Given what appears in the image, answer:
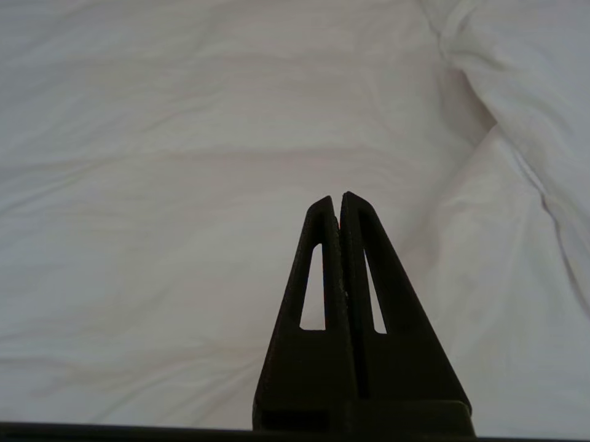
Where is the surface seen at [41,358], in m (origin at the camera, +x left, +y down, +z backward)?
(0.229, 0.125, -0.361)

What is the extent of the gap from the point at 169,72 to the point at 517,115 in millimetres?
506

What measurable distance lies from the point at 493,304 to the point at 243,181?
12.05 inches

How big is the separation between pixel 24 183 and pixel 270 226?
309 mm

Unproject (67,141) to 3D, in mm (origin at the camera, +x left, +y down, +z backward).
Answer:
(306, -107, -541)

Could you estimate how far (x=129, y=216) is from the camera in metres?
0.461

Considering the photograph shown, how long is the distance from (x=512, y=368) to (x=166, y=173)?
0.425 metres

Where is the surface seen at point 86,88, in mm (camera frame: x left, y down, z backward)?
(317, -202, -614)

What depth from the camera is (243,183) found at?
493 mm

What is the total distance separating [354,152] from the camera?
1.746 ft

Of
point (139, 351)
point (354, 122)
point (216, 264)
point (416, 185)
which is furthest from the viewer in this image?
point (354, 122)

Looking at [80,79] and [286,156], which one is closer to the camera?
[286,156]

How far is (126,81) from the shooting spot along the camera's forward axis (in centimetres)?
62.6

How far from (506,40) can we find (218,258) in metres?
0.447

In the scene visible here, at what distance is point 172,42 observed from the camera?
2.299 ft

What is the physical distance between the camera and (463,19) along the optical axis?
56.9 centimetres

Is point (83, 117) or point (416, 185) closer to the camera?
point (416, 185)

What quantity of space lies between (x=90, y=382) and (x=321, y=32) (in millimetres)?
653

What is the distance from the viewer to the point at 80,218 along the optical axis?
0.460 meters

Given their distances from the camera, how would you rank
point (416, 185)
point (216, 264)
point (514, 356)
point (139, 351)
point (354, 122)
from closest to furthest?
point (514, 356), point (139, 351), point (216, 264), point (416, 185), point (354, 122)

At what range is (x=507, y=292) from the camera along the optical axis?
0.351 m

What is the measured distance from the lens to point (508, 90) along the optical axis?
18.70 inches

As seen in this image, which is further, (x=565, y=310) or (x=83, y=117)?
(x=83, y=117)
